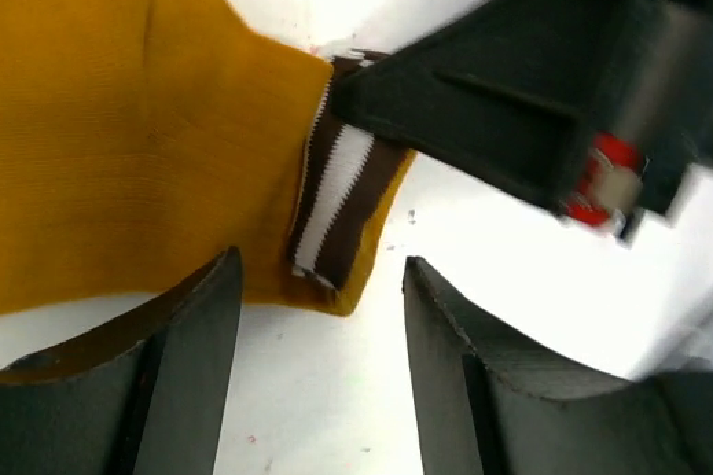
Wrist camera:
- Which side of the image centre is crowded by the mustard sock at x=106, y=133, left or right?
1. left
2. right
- 1
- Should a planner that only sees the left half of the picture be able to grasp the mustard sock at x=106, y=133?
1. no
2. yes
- 2
